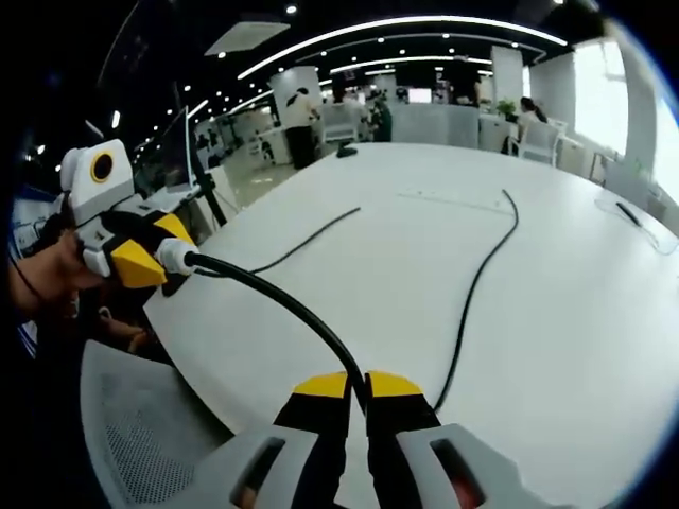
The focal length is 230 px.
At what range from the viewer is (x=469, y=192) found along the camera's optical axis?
1.674 ft

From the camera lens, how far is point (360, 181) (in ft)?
2.130

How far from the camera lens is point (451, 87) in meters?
2.233

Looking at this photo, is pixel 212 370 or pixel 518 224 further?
pixel 518 224

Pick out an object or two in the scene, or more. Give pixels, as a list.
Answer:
- cable (318, 329)

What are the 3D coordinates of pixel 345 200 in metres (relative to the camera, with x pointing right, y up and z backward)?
(-0.010, 0.161, -0.562)

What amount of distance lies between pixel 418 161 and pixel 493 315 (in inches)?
26.24

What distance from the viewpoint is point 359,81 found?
102.73 inches

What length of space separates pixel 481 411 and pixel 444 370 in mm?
68

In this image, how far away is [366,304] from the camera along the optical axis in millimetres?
305

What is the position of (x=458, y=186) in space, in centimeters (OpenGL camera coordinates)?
(30.3, 21.5, -54.4)

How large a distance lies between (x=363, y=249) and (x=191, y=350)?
348mm

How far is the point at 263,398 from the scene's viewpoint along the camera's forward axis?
8.63 inches

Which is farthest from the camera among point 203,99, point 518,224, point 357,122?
point 203,99

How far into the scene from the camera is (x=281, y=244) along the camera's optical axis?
1.500 ft

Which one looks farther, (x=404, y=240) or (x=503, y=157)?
(x=503, y=157)

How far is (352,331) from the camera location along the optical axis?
27.7cm

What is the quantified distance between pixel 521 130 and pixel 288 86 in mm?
4910
